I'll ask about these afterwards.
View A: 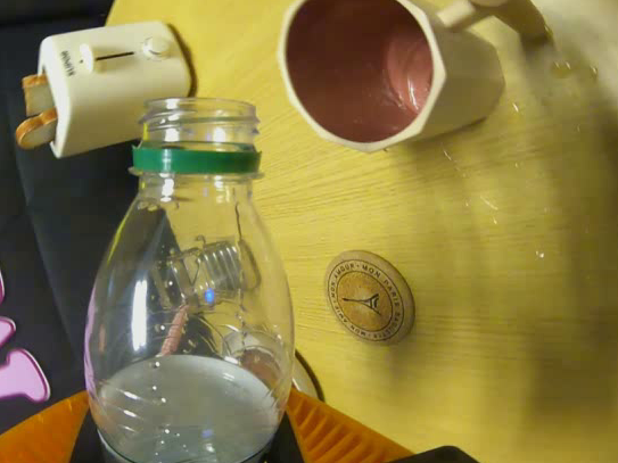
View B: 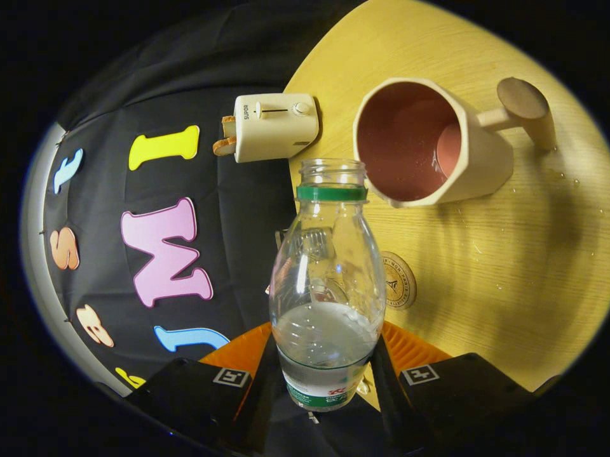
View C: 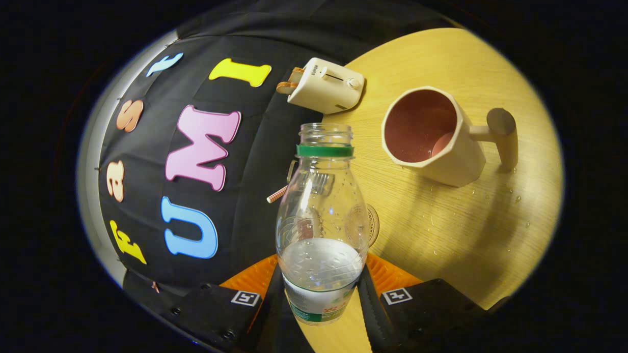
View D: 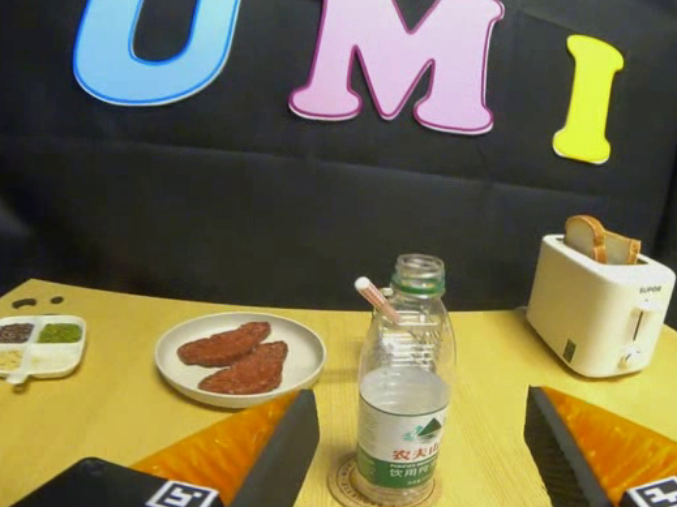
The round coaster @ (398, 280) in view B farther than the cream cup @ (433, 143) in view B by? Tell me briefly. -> Around 10.6 cm, I think.
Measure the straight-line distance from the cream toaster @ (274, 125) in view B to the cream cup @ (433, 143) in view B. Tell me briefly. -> 27.7 cm or so.
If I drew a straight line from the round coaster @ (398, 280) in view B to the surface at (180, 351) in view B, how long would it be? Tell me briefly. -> I'd say 76.8 cm.
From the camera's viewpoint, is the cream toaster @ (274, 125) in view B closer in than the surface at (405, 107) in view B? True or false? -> False.
